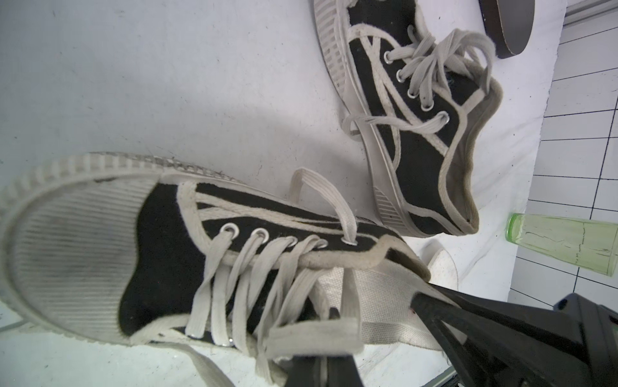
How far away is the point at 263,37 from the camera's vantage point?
14.9 centimetres

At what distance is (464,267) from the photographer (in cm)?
37.3

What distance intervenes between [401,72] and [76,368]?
266 mm

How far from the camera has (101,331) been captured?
0.10 meters

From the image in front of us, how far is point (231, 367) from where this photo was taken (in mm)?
175

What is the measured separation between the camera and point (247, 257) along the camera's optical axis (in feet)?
0.31

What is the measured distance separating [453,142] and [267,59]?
139mm

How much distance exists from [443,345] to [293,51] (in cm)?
21.7

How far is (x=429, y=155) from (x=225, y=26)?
157 mm

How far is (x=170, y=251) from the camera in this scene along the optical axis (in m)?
0.10

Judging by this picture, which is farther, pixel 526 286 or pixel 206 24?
pixel 526 286

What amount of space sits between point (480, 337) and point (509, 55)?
0.38 metres

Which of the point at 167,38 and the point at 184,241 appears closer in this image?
the point at 184,241

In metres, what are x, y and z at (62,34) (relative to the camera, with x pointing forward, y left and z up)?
(0.102, 0.120, 0.070)

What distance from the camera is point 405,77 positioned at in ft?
0.51

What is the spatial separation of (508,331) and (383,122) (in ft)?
0.46

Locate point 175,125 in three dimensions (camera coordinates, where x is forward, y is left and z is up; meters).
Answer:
(0.130, 0.085, 0.038)

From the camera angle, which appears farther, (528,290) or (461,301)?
(528,290)

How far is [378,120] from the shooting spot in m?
0.16

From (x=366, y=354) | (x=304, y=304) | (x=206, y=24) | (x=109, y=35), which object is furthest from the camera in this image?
(x=366, y=354)

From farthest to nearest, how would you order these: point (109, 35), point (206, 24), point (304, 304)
point (206, 24) > point (109, 35) > point (304, 304)

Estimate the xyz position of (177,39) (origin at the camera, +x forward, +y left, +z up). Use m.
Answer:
(0.125, 0.080, 0.083)

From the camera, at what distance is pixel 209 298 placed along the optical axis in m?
0.09
